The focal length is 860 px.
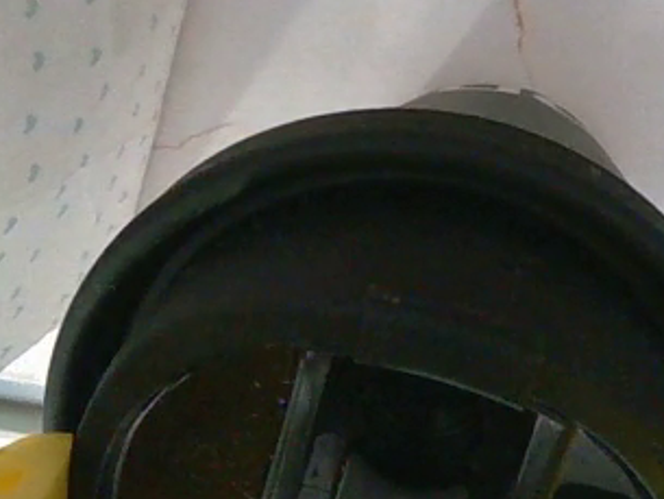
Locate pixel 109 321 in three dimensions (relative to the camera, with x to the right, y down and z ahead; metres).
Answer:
(-0.024, 0.008, 0.097)

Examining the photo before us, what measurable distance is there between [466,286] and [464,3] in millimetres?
134

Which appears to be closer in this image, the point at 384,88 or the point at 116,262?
the point at 116,262

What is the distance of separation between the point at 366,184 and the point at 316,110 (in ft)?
0.422

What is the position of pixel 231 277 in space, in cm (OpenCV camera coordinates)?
(-0.9, 0.3, 8.2)

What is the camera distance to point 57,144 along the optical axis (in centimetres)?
16.2

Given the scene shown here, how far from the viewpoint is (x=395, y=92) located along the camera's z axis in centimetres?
20.8

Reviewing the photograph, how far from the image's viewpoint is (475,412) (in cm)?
8.1

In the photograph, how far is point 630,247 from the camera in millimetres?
88

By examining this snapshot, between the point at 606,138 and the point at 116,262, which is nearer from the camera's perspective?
the point at 116,262

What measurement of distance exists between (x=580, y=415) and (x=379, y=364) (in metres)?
0.018

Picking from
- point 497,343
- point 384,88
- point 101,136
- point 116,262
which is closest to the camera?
point 497,343

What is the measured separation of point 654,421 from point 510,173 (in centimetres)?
2.7

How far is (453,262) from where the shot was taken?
0.081 m

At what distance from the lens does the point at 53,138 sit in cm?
16.0

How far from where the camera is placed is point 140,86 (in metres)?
0.191

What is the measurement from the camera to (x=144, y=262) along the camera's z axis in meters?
0.094

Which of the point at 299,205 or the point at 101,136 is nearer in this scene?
the point at 299,205

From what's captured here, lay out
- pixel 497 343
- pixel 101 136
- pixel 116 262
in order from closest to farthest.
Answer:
1. pixel 497 343
2. pixel 116 262
3. pixel 101 136

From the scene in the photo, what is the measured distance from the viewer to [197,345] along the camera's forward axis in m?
0.079

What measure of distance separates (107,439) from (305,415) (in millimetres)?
20

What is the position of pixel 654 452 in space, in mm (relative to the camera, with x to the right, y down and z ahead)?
(29, 18, 76)

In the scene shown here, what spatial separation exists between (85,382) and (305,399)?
0.104 ft
